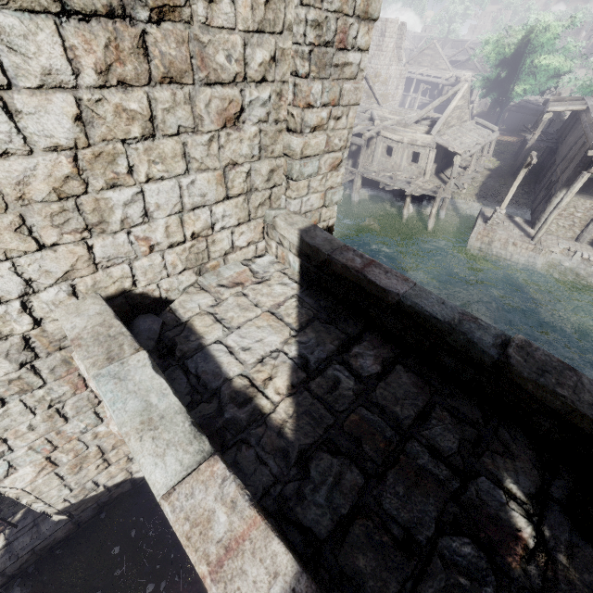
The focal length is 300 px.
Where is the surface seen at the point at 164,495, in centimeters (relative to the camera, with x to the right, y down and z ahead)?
(-90, 135, 202)

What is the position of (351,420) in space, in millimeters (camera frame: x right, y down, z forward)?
(610, 1369, 3281)

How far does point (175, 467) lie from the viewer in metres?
2.17

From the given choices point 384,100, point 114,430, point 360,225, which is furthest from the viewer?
point 384,100

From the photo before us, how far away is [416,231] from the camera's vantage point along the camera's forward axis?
22875 millimetres

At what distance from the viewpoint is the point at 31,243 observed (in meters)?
3.07

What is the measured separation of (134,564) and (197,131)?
26.3 feet

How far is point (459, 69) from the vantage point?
50625mm

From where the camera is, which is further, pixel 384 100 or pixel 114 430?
pixel 384 100

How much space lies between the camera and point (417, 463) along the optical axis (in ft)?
9.84

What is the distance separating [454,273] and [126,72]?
779 inches

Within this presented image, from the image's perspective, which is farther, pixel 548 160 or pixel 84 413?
pixel 548 160

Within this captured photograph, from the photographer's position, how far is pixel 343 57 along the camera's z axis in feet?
13.4

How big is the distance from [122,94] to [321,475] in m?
4.18

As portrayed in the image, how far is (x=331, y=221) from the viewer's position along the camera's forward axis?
20.0ft

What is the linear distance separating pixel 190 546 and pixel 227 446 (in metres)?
1.14

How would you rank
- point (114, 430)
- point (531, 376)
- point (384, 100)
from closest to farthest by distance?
1. point (531, 376)
2. point (114, 430)
3. point (384, 100)

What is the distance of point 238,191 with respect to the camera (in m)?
4.47

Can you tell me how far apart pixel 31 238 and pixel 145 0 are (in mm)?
2502

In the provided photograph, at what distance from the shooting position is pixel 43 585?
5656mm

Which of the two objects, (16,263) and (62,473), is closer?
(16,263)

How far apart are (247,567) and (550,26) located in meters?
47.3

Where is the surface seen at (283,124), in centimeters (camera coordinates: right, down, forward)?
(-20, -252, 434)
